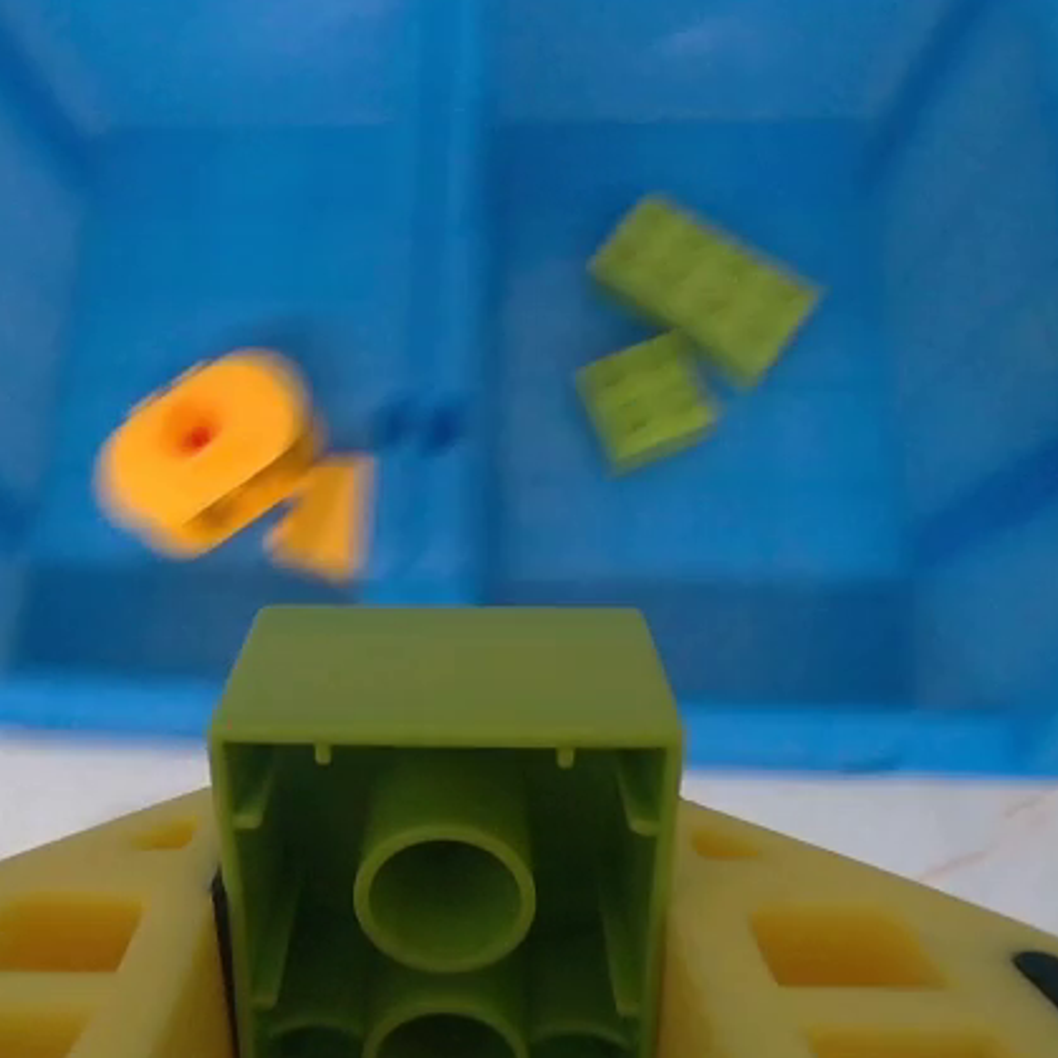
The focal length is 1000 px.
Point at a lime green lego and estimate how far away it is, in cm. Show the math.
Position in the image: (448, 784)
Edges: (223, 849), (670, 849)
Apparent size = 670 - 223 = 447 px
True size ≈ 3.1 cm
Distance from the camera = focal length × true size / apparent size = 1000 × 3.1 / 447 = 6.9 cm
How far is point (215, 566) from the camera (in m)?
0.317
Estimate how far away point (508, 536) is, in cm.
31.3
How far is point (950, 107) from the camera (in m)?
0.279
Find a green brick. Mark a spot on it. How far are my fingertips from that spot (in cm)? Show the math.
Where the fingertips would meet: at (443, 842), depth ≈ 9.4 cm
Green brick: at (650, 405), depth ≈ 30.3 cm
Forward = object depth - fingertip depth = 30.3 - 9.4 = 20.9 cm
Right of the fingertips ≈ 6.6 cm
Down from the fingertips ≈ -5.9 cm
Distance = √(forward² + right² + down²) = √(20.9² + 6.6² + (-5.9)²) = 22.7 cm
